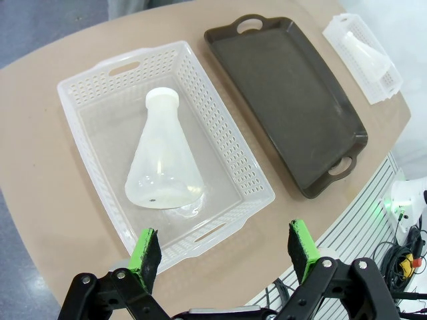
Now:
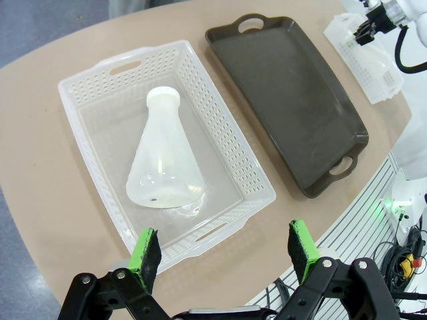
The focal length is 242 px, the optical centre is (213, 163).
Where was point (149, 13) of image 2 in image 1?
[148, 14]
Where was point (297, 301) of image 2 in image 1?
on the gripper
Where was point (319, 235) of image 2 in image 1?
[319, 235]
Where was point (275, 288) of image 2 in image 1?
[275, 288]
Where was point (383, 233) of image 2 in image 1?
[383, 232]
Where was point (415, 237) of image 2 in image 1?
[414, 237]
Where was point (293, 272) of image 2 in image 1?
[293, 272]
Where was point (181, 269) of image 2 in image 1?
[180, 270]
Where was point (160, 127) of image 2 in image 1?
[159, 128]
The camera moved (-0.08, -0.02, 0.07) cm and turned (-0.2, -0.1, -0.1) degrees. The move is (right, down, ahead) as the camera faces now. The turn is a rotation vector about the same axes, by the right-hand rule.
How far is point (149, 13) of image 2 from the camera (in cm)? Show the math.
Same point in image 1: (148, 14)
Lens distortion: too large to triangulate
Estimated depth: about 43.4 cm
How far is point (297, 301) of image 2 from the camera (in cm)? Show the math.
Same point in image 1: it moves with the camera, so can't triangulate
Estimated depth: about 7.0 cm
